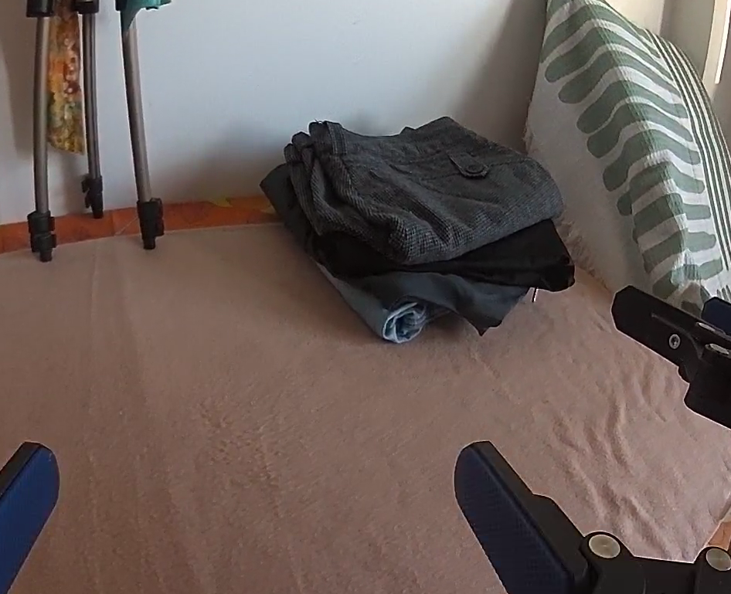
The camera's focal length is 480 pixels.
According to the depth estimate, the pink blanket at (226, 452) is 282 mm from the camera.
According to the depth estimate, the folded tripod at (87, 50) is 377 mm from the camera.
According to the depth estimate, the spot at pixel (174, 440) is 278 mm from the camera.
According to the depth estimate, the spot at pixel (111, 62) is 418 mm from the camera.
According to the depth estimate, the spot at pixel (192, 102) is 500 mm from the camera.
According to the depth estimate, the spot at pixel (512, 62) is 722 mm from the camera.
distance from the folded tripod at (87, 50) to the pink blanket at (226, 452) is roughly 416 mm
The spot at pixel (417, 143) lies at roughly 564 mm from the camera.
